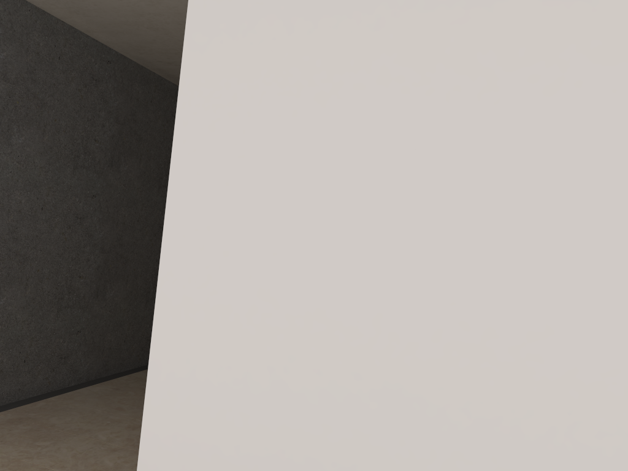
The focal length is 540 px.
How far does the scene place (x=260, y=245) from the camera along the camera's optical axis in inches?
66.0

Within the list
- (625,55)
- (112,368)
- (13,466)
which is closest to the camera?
(625,55)

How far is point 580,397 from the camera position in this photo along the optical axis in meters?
1.37

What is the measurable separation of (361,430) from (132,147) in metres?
3.47

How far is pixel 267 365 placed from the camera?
64.8 inches

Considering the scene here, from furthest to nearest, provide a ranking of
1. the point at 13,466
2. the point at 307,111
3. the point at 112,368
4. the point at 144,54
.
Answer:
the point at 112,368, the point at 144,54, the point at 13,466, the point at 307,111

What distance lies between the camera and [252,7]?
1.73 meters

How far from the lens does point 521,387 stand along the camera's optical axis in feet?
4.64

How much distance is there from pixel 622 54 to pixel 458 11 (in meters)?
0.44

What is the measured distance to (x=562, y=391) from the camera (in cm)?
138

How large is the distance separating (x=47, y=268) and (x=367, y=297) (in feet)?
9.37

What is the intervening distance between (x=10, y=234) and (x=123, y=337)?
143 centimetres

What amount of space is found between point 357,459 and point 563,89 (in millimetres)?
1151

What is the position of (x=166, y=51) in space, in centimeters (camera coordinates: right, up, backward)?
(-108, 135, -397)

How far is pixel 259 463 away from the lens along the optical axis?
1638mm

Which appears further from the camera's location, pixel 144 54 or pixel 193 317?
pixel 144 54

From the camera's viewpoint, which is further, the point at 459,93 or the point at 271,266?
the point at 271,266

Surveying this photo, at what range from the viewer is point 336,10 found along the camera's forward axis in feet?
5.37

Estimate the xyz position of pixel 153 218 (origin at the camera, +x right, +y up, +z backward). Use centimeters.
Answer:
(-139, 15, -471)

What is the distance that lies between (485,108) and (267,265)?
30.4 inches

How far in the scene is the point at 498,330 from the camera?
4.72ft

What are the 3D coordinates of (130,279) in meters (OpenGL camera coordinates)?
(-1.51, -0.37, -4.48)

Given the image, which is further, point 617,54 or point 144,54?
point 144,54
